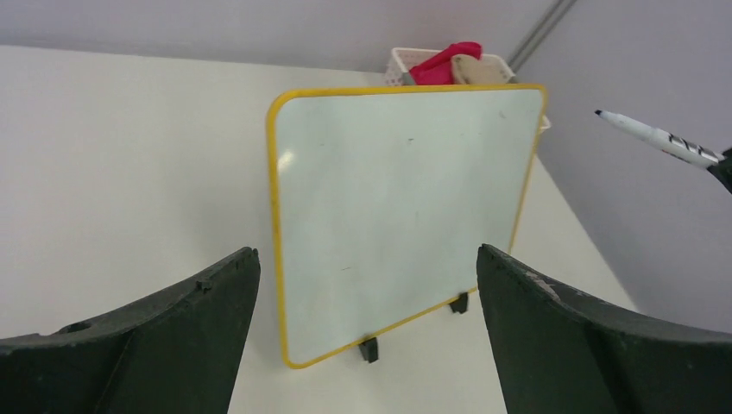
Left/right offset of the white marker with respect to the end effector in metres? The arm's lateral step to align the jaws with the white marker is 0.162 metres to the right.
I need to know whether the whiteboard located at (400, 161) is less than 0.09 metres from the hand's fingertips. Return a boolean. False
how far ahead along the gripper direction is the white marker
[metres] Only counting the approach direction, the white marker is forward of the fingertip plane by 0.077 metres.
